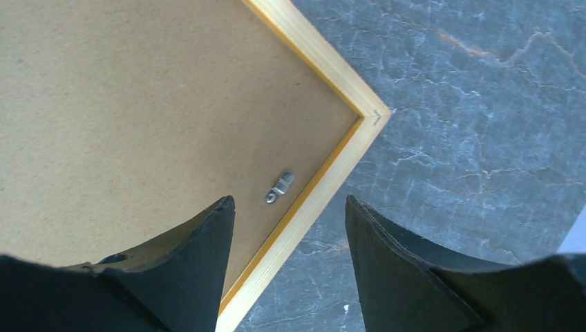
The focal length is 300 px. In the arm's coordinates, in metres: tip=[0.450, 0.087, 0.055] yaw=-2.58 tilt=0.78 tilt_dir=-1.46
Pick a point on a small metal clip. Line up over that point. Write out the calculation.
Small metal clip: at (277, 190)
Going straight down, the gripper lands at: (264, 183)
Error right in the picture ≈ 0.007 m
Error up in the picture ≈ -0.006 m
Picture right, in the arm's axes = (cos(yaw), sin(yaw)) = (cos(-2.58), sin(-2.58)) = (-0.846, -0.533)
Picture up, in the arm's axes = (-sin(yaw), cos(yaw)) = (0.533, -0.846)
Move = error right · picture right + error up · picture up = 0.007 · (-0.846, -0.533) + (-0.006) · (0.533, -0.846) = (-0.009, 0.001) m
Goal = tip + move = (0.450, 0.087) + (-0.009, 0.001) = (0.441, 0.088) m
Length of the move = √((-0.009)² + 0.001²) = 0.009 m
Lined up already (within 0.02 m)? 0.009 < 0.02, so yes
